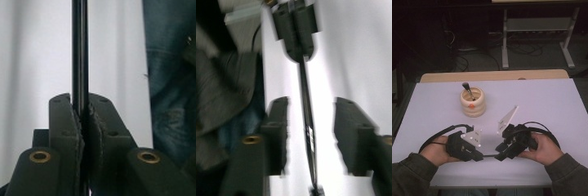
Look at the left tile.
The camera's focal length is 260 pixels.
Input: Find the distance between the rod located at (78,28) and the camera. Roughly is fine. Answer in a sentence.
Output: The rod located at (78,28) is at a depth of 105 millimeters.
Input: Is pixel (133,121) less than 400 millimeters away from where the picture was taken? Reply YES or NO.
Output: YES
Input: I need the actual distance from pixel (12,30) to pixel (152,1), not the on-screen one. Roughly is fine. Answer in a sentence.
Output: Going straight from pixel (12,30) to pixel (152,1) covers 223 millimeters.
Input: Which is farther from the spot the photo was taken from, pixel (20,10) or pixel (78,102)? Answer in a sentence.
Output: Between pixel (20,10) and pixel (78,102), the one lying at greater depth is pixel (20,10).
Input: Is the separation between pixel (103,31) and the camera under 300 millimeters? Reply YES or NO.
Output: YES
